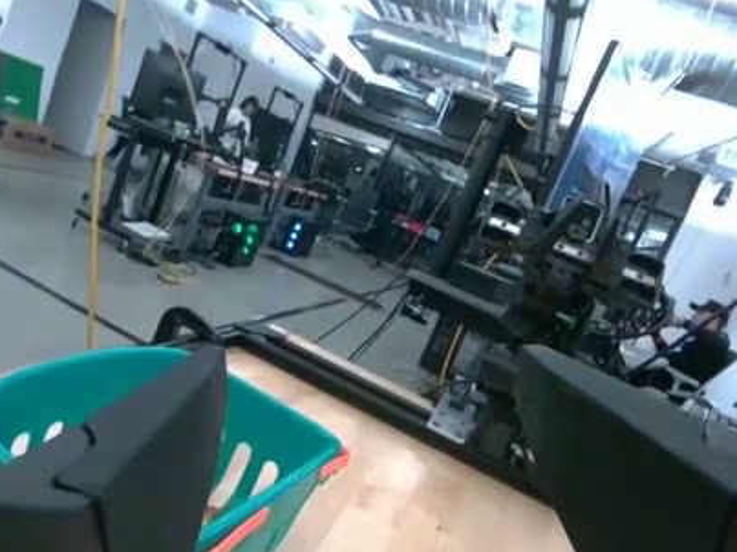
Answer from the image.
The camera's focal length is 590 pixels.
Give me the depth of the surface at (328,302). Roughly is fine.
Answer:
427 centimeters
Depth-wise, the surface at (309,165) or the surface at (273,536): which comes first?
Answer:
the surface at (273,536)
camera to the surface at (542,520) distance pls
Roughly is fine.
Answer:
67 centimeters
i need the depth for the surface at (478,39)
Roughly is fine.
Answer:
474 centimeters
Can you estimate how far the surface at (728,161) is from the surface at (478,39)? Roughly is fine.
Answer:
207 centimeters
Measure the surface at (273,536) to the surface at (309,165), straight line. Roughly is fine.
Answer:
477 centimeters
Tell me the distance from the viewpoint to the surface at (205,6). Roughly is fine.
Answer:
470 centimeters
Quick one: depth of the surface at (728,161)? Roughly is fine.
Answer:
454 centimeters
